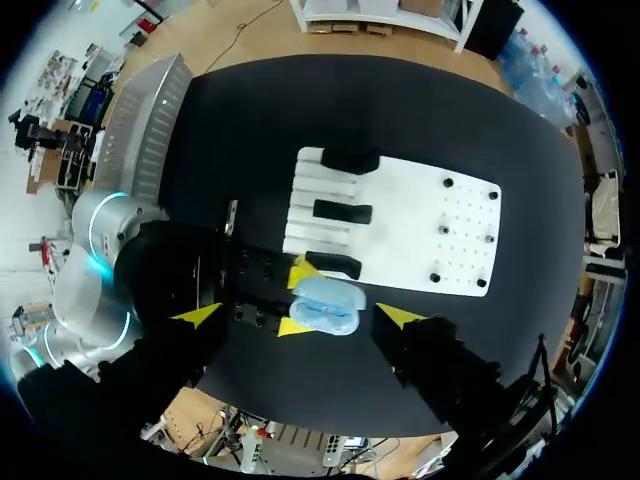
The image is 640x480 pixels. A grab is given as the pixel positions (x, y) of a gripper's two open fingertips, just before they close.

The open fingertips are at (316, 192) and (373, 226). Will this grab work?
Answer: Yes

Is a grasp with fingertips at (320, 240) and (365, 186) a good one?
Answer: No

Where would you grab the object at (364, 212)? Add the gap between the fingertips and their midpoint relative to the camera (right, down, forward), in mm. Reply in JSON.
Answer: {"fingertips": [[308, 216], [378, 210]], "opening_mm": 84, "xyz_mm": [42, -23, 244]}

